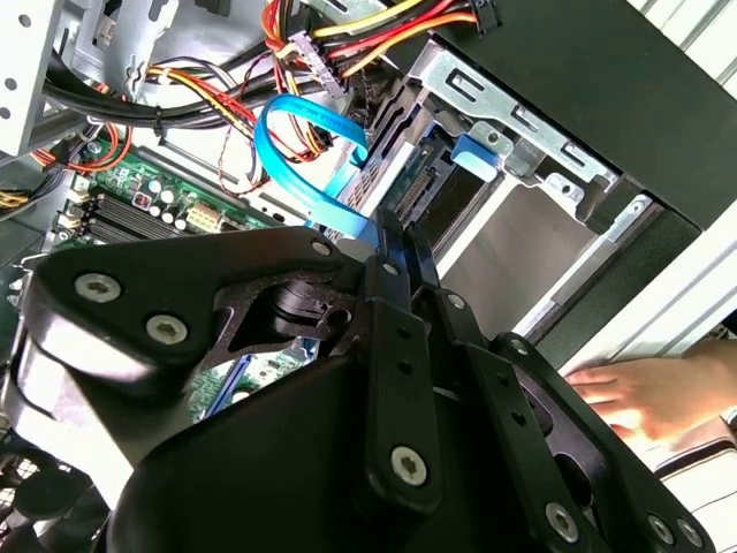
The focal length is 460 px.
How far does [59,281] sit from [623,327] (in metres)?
0.437

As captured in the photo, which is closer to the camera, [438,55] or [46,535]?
[438,55]

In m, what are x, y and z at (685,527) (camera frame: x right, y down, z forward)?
(0.058, 0.046, 0.082)

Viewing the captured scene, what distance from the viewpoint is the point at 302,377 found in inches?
3.22

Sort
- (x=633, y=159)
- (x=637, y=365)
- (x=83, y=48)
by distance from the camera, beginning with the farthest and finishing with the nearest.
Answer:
1. (x=637, y=365)
2. (x=83, y=48)
3. (x=633, y=159)

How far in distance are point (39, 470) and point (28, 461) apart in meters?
0.012

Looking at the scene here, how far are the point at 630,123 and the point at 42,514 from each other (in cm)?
39.6

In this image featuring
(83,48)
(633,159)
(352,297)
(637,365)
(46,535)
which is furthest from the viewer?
(637,365)

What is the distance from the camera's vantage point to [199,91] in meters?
0.224

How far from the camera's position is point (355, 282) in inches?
4.72

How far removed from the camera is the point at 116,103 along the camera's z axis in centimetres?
22.9

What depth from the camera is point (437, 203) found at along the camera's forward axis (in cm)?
17.3

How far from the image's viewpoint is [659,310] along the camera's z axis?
0.396 m

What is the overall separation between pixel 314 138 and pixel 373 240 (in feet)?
0.353

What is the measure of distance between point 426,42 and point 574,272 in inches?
4.00

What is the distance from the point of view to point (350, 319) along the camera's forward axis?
4.52 inches

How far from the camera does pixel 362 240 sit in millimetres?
163

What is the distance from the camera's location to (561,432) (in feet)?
0.339

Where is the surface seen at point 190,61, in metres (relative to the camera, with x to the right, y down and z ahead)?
(-0.101, -0.121, 0.258)

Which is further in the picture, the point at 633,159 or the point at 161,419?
the point at 633,159

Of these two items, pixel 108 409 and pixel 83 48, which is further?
pixel 83 48

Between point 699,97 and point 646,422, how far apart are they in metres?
0.341

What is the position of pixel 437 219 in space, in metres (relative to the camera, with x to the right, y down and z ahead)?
(0.027, -0.021, 0.177)
